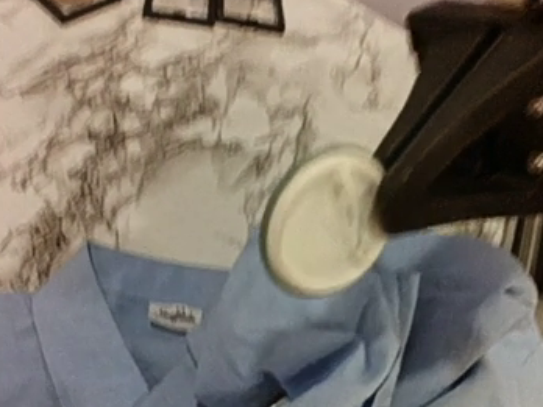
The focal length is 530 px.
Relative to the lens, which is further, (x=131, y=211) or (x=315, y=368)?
(x=131, y=211)

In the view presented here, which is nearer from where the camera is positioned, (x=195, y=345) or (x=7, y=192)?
(x=195, y=345)

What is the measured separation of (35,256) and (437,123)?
269mm

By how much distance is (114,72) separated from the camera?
1.393ft

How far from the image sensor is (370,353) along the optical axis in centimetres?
21.9

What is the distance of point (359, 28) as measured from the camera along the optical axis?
1.861ft

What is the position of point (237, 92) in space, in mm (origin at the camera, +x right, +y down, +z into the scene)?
(-29, -95, 451)

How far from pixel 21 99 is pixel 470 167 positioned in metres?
0.348

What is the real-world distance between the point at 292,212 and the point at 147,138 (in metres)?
0.288

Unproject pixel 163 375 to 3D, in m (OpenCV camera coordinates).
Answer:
(-0.062, 0.095, 0.284)

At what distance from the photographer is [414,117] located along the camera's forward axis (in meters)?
0.150

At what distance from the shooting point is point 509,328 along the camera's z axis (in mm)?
328

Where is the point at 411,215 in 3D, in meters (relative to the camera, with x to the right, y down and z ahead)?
(0.039, 0.003, 0.145)

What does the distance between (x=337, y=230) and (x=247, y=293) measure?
0.096 meters

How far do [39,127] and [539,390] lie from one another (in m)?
0.430

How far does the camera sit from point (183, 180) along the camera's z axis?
0.384 meters

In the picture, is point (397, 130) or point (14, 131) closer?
point (397, 130)

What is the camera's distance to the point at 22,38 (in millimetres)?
420

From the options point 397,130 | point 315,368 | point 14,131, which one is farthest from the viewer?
point 14,131

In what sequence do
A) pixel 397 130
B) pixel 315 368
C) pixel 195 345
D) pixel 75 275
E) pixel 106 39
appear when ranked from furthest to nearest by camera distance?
pixel 106 39
pixel 75 275
pixel 195 345
pixel 315 368
pixel 397 130

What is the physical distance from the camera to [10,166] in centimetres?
34.7

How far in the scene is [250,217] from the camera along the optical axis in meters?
0.381

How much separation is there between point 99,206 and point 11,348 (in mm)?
117
